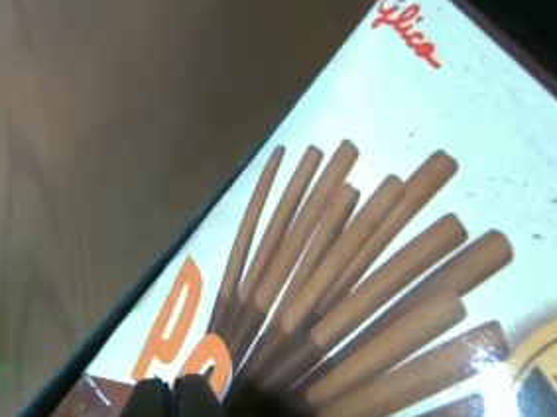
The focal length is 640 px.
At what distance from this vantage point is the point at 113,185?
0.942ft

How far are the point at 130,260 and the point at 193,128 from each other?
2.46 inches

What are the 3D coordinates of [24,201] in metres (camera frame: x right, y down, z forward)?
(-0.147, -0.004, 0.353)

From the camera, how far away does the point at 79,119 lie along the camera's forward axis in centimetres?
32.4

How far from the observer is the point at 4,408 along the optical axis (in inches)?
12.62

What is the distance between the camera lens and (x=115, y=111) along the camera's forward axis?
0.301 metres

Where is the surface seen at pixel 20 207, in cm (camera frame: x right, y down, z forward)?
(-15.1, 0.0, 35.6)

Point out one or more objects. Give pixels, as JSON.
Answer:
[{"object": "brown Pocky carton", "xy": [406, 313]}]

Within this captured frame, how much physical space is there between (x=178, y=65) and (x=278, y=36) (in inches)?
2.32

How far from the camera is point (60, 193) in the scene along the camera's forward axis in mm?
325

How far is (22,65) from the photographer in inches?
15.66

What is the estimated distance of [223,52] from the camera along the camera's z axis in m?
0.249

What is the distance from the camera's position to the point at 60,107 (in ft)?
1.134
